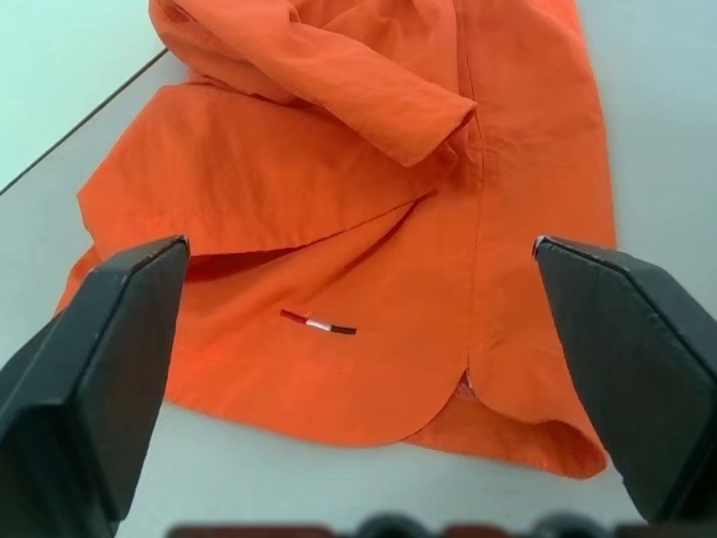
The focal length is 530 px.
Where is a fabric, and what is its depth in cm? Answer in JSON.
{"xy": [384, 123], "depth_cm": 23.4}
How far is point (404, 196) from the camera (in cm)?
24.1
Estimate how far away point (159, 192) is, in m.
0.266
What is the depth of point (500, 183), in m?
0.236
